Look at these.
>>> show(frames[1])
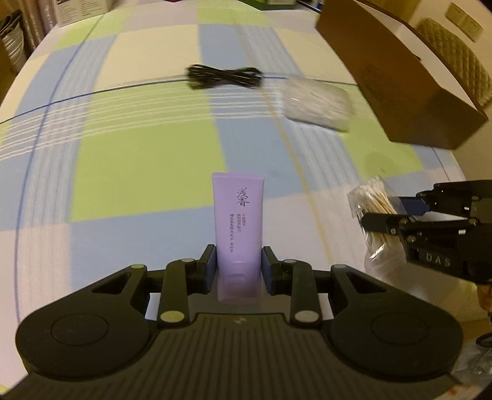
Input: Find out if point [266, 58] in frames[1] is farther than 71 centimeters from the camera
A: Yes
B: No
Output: B: No
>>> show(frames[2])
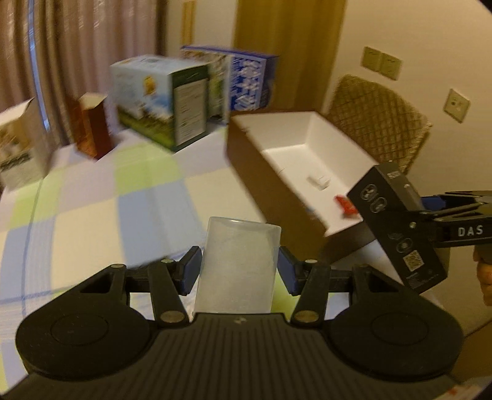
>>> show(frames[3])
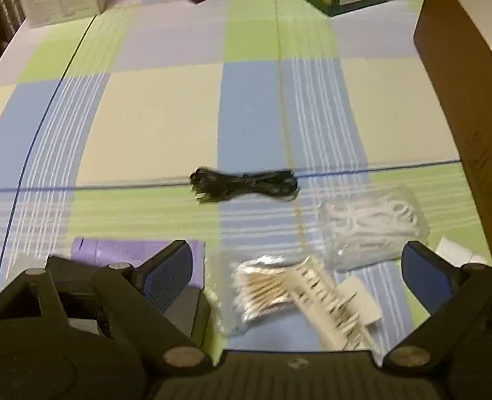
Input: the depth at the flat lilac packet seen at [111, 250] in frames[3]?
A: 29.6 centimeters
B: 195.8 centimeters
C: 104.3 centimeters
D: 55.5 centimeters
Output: A: 29.6 centimeters
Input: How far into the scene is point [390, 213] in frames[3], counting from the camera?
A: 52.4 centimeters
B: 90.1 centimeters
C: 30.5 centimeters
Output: C: 30.5 centimeters
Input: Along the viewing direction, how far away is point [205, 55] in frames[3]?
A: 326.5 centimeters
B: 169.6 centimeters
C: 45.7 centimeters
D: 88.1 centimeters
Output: C: 45.7 centimeters
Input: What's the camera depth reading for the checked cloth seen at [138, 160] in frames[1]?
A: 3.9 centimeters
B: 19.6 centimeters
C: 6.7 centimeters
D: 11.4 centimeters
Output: B: 19.6 centimeters
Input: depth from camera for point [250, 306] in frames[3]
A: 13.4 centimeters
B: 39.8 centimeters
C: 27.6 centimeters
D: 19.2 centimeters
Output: C: 27.6 centimeters
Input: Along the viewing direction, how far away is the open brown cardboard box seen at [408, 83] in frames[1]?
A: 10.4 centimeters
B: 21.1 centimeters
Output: B: 21.1 centimeters
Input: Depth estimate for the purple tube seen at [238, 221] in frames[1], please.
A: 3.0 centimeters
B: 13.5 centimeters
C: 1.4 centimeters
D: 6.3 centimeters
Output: B: 13.5 centimeters
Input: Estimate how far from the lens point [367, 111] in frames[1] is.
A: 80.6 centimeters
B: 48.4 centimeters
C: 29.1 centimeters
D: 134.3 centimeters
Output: C: 29.1 centimeters
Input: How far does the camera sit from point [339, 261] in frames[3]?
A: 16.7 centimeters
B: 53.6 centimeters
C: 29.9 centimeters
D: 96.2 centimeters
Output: C: 29.9 centimeters
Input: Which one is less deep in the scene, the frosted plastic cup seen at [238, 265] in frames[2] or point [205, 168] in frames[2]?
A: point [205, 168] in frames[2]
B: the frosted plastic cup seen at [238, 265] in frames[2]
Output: B: the frosted plastic cup seen at [238, 265] in frames[2]
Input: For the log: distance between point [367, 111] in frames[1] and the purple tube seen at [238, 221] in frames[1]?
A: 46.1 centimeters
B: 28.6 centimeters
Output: B: 28.6 centimeters
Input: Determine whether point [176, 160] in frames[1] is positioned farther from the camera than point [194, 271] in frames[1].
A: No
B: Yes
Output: B: Yes
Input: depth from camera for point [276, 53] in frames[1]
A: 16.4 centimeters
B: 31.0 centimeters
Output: B: 31.0 centimeters
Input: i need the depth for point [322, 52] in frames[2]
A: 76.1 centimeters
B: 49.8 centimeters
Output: A: 76.1 centimeters
